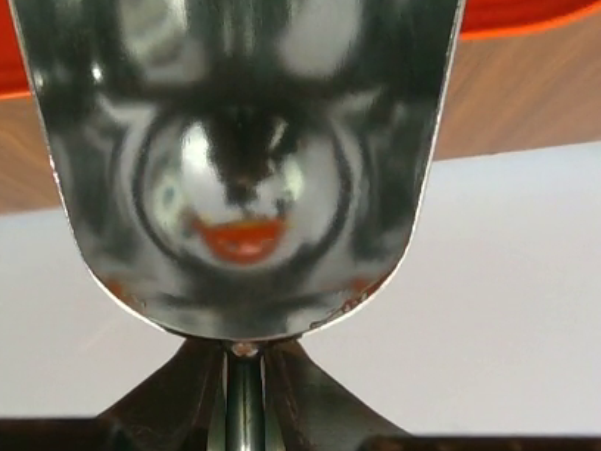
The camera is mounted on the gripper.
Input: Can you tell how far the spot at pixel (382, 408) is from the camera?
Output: 480 millimeters
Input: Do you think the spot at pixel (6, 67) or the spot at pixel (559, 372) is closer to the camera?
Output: The spot at pixel (6, 67)
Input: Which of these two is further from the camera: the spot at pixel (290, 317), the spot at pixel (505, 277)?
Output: The spot at pixel (505, 277)
